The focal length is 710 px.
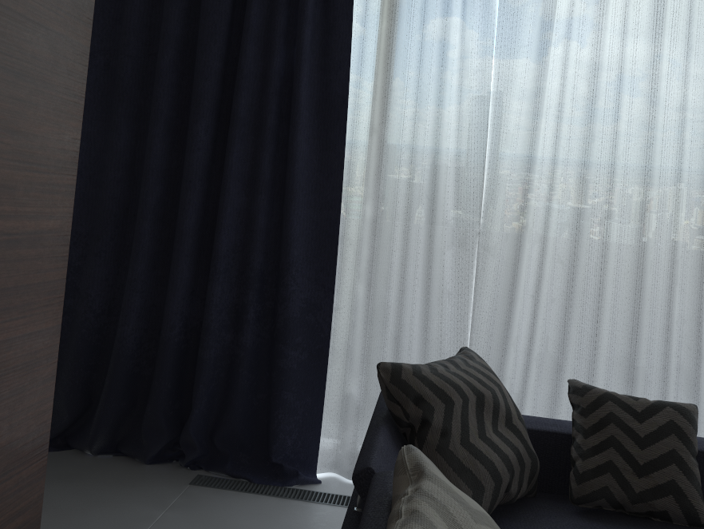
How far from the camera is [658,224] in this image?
117 inches

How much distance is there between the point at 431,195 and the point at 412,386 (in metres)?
1.18

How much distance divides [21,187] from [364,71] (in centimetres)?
174

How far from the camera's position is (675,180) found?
2902mm

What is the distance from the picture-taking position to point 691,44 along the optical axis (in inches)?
112

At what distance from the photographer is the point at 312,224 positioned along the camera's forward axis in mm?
3052

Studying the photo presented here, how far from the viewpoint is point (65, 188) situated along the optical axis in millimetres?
1868

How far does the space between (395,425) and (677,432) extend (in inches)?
35.9

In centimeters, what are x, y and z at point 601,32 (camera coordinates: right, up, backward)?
(104, 97, -287)

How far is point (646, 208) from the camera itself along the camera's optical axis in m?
2.89

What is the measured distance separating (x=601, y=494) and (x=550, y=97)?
1616 millimetres

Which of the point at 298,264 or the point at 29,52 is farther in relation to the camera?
the point at 298,264

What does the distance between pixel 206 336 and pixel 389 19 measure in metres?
1.58

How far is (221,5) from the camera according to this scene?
2.99 meters

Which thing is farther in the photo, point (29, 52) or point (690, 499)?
point (690, 499)

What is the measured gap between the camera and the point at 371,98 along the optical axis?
3088 millimetres

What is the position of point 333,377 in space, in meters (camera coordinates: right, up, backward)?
(-0.08, -0.49, -3.16)

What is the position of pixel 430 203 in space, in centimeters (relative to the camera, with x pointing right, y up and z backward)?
(34, 26, -300)

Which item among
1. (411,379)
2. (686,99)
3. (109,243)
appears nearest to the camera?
(411,379)

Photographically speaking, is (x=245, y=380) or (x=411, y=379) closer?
(x=411, y=379)

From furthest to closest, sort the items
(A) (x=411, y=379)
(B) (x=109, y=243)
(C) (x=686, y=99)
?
(B) (x=109, y=243) > (C) (x=686, y=99) > (A) (x=411, y=379)

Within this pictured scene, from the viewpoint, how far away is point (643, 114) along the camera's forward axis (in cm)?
289

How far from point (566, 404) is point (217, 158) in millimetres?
1841
